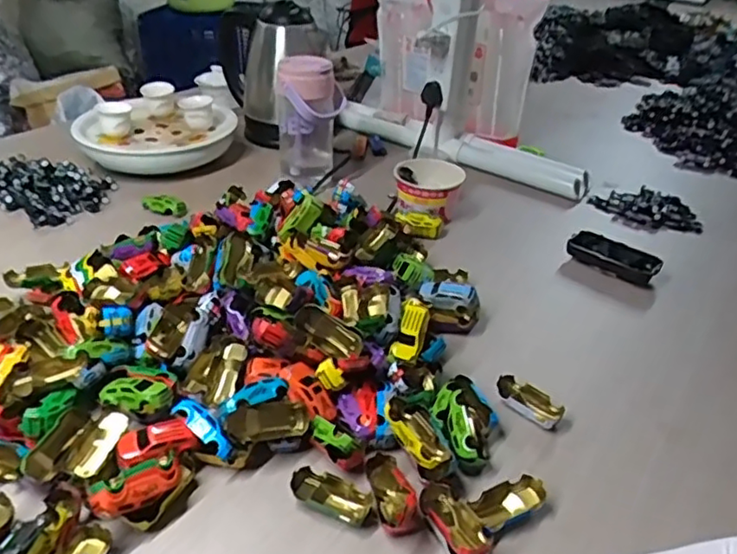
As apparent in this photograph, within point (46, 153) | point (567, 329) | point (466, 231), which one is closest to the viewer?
point (567, 329)

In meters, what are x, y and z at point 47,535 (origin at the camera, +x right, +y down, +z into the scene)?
(-0.217, 0.174, 0.417)

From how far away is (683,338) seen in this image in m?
0.69

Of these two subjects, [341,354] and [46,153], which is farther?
[46,153]

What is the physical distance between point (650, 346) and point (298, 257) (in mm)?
405

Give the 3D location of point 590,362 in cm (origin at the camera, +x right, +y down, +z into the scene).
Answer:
(23.4, 9.0, 65.3)

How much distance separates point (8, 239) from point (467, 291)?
1.925 ft

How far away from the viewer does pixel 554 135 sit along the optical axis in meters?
1.02

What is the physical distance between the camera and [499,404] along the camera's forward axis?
22.19 inches

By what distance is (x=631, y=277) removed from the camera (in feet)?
2.33

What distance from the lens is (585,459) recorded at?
518mm

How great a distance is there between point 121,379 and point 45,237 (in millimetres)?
357

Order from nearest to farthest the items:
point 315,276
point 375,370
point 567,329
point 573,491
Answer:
point 573,491, point 375,370, point 315,276, point 567,329

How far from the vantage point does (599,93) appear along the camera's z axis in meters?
1.07

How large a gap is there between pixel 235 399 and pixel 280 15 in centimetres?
72.1

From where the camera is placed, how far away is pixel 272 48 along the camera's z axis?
1.01 metres

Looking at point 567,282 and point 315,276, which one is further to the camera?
point 567,282

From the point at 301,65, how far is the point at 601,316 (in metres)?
0.52

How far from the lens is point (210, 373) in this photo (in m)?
0.56

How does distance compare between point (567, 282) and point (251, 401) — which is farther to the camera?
point (567, 282)

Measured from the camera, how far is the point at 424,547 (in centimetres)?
45.1

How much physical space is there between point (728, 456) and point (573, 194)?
1.394 ft

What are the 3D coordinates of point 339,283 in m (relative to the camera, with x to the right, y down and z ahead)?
(-0.030, 0.007, 0.635)
